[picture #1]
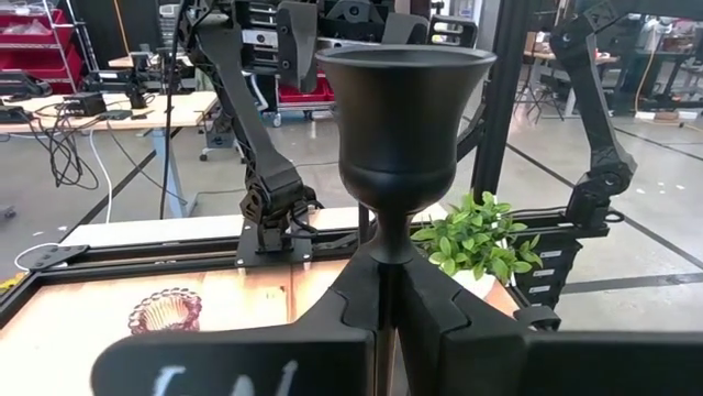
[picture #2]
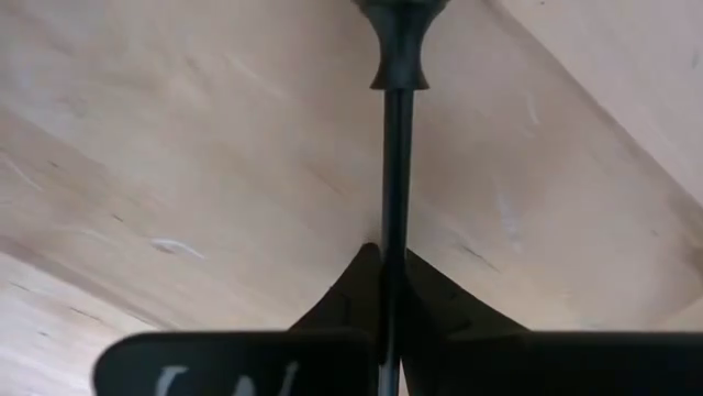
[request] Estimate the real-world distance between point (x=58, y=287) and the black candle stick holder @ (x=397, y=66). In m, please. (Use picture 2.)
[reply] 0.12m
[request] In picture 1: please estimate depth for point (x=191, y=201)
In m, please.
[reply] 2.48m
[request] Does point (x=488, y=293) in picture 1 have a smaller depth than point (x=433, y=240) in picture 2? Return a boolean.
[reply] false
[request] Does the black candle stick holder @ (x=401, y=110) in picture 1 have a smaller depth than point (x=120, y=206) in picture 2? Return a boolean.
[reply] true
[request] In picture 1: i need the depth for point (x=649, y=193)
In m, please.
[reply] 2.71m
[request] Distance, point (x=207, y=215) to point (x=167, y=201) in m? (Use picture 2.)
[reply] 0.01m
